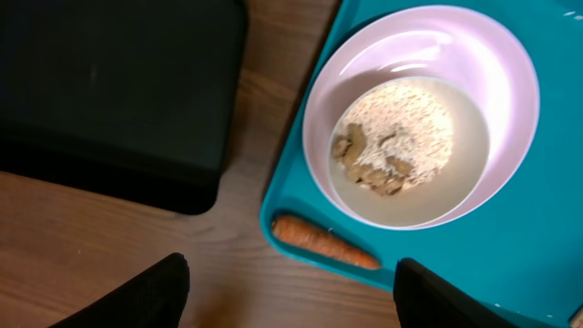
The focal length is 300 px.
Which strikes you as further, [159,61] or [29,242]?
[29,242]

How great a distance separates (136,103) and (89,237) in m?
0.168

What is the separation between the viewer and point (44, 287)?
351 millimetres

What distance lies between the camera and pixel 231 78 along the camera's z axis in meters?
0.253

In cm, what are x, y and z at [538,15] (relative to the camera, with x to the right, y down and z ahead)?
(19.1, -11.5, 22.7)

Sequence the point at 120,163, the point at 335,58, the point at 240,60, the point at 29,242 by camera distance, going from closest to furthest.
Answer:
1. the point at 335,58
2. the point at 240,60
3. the point at 120,163
4. the point at 29,242

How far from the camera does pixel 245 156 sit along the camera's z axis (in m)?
0.281

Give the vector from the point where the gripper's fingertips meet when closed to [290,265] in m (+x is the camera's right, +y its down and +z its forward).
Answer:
(-0.002, 0.078, 0.232)

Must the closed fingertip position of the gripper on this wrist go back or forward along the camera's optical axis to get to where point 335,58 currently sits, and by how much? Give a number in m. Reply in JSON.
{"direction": "forward", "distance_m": 0.129}

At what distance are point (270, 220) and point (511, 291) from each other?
28.0cm

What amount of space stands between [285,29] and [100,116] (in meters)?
0.186

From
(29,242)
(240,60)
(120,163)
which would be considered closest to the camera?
(240,60)

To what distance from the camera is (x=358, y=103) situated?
0.776 ft

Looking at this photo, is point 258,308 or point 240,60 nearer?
point 240,60

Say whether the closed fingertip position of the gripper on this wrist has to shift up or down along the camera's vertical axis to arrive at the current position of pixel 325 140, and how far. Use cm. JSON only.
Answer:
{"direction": "up", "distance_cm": 5.4}

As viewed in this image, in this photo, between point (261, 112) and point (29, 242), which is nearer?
point (261, 112)

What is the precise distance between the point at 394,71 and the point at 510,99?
9.6 cm

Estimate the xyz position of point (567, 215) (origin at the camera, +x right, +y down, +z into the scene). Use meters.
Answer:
(0.270, 0.050, 0.288)

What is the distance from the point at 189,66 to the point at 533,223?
361 mm

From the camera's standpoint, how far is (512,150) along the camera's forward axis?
0.811ft

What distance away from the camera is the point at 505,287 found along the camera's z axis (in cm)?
32.4

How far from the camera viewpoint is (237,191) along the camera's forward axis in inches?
11.61

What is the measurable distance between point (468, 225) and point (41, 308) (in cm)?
50.8

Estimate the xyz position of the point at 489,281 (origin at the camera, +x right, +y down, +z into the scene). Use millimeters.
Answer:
(216, 128, 322)

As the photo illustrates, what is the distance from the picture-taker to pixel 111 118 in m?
0.271

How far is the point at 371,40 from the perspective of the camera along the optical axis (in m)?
0.223

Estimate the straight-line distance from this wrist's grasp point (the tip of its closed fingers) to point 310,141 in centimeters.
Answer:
16.3
